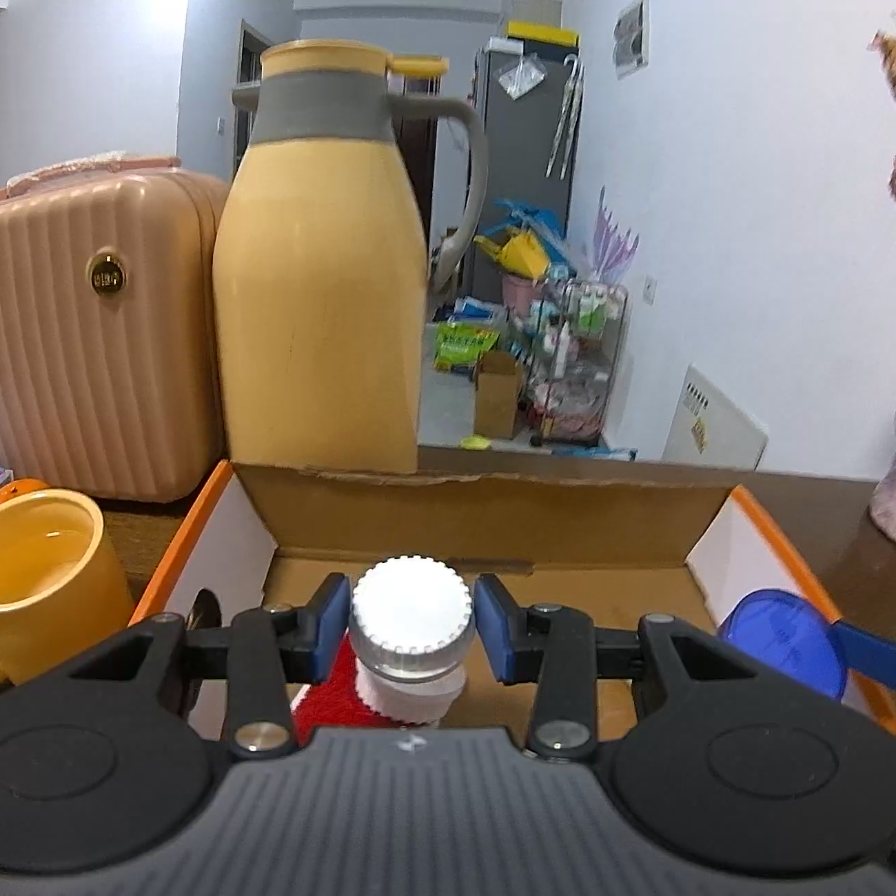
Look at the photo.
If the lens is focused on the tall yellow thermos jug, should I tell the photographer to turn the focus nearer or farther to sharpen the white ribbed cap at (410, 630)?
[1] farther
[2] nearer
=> 2
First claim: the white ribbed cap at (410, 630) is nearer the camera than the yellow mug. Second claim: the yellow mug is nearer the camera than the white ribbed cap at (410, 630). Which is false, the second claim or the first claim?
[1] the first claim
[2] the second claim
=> 2
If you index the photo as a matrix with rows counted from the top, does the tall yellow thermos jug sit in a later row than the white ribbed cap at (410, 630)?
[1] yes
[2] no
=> 2
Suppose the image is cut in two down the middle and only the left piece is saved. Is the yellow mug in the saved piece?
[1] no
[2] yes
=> 2
